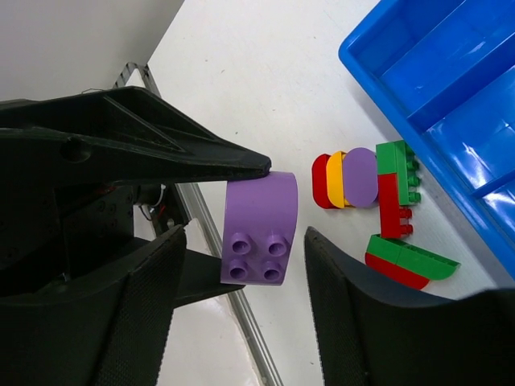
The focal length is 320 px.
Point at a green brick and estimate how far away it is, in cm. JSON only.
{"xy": [383, 248], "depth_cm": 31.4}
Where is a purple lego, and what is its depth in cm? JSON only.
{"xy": [261, 205], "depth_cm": 13.6}
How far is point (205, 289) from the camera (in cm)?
16.3
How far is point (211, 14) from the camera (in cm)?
54.9
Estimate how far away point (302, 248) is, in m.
0.411
